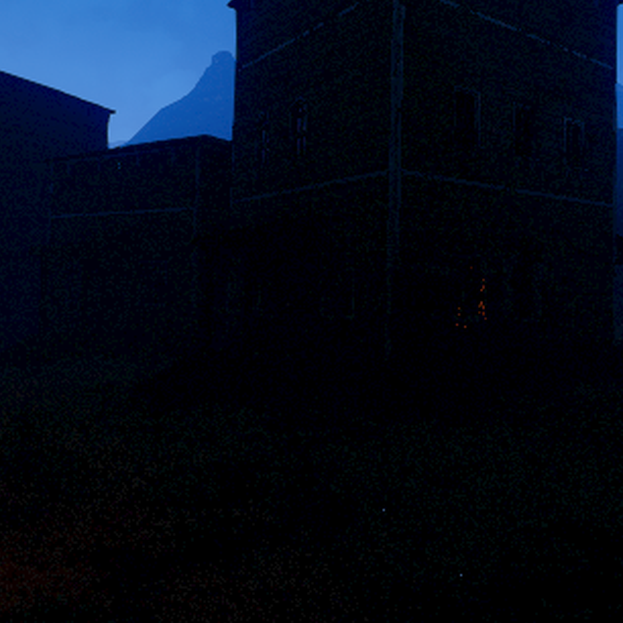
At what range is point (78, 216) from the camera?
25.5 m

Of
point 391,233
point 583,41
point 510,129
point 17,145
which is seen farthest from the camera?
point 17,145

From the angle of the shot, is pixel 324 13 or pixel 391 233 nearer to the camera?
pixel 391 233

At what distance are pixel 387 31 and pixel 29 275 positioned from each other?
74.7 ft

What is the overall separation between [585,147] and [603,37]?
11.2 ft

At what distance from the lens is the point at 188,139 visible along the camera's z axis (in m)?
22.5

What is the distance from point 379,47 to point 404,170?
9.20 ft

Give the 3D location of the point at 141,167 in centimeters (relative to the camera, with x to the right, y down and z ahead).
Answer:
(-563, -497, 2324)

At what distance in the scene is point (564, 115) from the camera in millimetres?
16060

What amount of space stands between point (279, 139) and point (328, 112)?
2474 millimetres

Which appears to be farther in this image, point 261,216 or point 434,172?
point 261,216

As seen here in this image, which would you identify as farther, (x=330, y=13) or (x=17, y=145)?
(x=17, y=145)

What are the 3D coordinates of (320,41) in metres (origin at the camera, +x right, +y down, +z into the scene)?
(0.24, -6.70, 15.83)

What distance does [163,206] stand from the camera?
2255 cm

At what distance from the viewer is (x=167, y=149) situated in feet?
73.3

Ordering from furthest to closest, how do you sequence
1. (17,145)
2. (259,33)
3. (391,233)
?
(17,145)
(259,33)
(391,233)

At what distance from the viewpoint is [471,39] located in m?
14.2

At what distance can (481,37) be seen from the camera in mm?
14398

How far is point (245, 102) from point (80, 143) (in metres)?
16.2

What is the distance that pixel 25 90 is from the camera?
1193 inches

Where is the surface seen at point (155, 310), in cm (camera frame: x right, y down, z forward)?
(-495, -13, 2283)

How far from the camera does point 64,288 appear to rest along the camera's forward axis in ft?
85.5

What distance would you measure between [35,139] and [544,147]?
77.9ft
